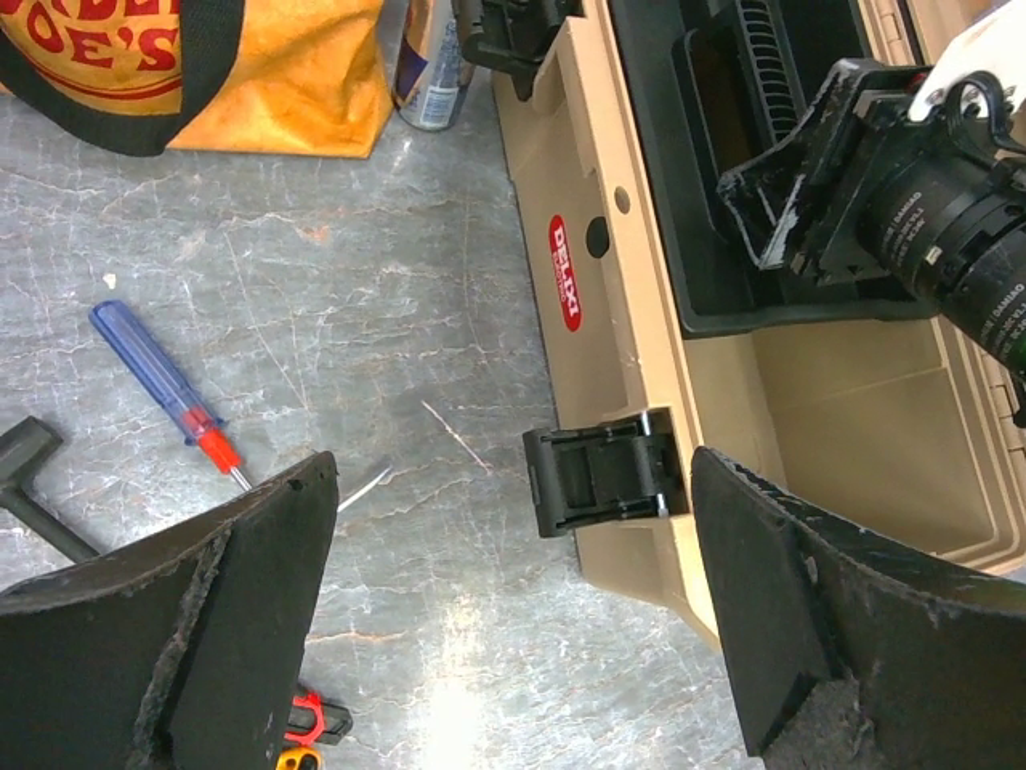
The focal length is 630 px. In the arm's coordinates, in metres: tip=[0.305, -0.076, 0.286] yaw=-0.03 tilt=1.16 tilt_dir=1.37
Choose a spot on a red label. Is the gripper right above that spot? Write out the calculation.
Red label: pixel (557, 228)
Where the gripper would land: (361, 524)
Error right in the picture ≈ 0.103 m
Error up in the picture ≈ 0.188 m
Picture right, in the arm's axes = (cos(yaw), sin(yaw)) = (cos(-0.03), sin(-0.03)) = (1.000, -0.030)
Picture up, in the arm's axes = (-sin(yaw), cos(yaw)) = (0.030, 1.000)
Move = error right × picture right + error up × picture up = 0.103 × (1.000, -0.030) + 0.188 × (0.030, 1.000) = (0.109, 0.185) m
New position = tip + move = (0.305, -0.076) + (0.109, 0.185) = (0.414, 0.109) m
Length of the move = √(0.109² + 0.185²) = 0.215 m
Lined up (within 0.02 m)? 0.215 ≥ 0.02, so no
